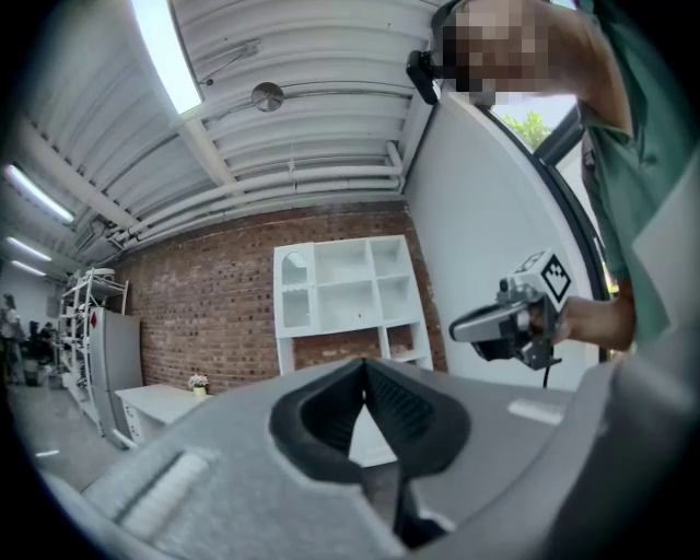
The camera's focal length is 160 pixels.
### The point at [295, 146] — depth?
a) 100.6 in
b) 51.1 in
b

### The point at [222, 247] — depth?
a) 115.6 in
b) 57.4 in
b

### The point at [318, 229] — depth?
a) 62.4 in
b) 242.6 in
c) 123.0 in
a

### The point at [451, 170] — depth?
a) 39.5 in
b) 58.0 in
a

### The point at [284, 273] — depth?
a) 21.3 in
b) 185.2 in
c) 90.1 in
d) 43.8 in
d

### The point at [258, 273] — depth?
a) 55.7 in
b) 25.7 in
a

